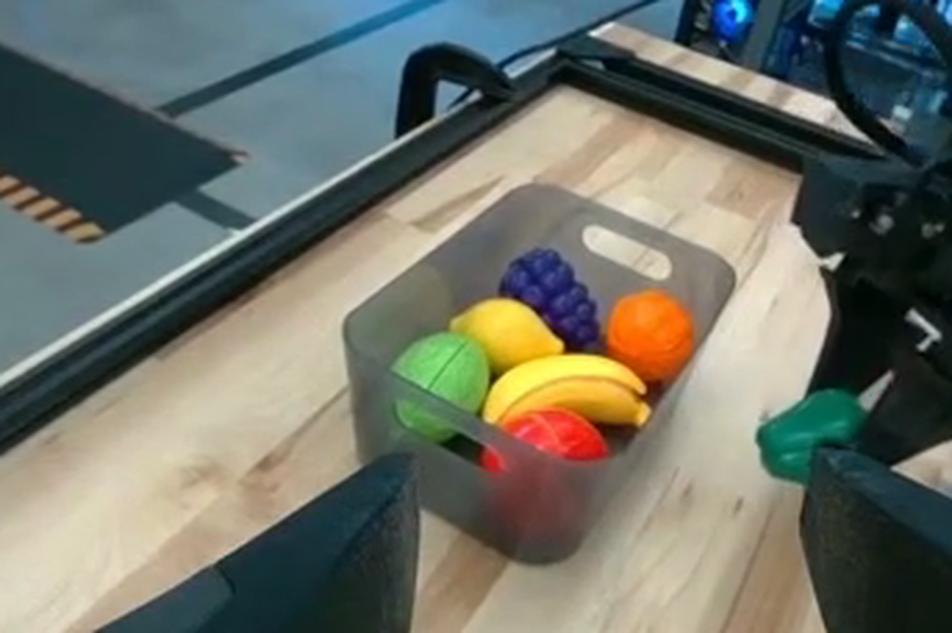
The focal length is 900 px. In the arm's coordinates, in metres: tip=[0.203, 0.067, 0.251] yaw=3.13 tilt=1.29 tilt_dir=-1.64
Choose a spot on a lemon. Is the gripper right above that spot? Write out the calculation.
Lemon: pixel (498, 323)
Where the gripper would land: below the picture
Gap right in the picture ≈ 0.017 m
Gap up in the picture ≈ 0.319 m
Picture right, in the arm's axes = (cos(yaw), sin(yaw)) = (cos(3.13), sin(3.13)) = (-1.000, 0.012)
Picture up, in the arm's axes = (-sin(yaw), cos(yaw)) = (-0.012, -1.000)
Move = gap right × picture right + gap up × picture up = 0.017 × (-1.000, 0.012) + 0.319 × (-0.012, -1.000) = (-0.021, -0.319) m
New position = tip + move = (0.203, 0.067) + (-0.021, -0.319) = (0.182, -0.252) m
Distance to move = √((-0.021)² + (-0.319)²) = 0.320 m
Lined up (within 0.02 m)? 0.320 ≥ 0.02, so no
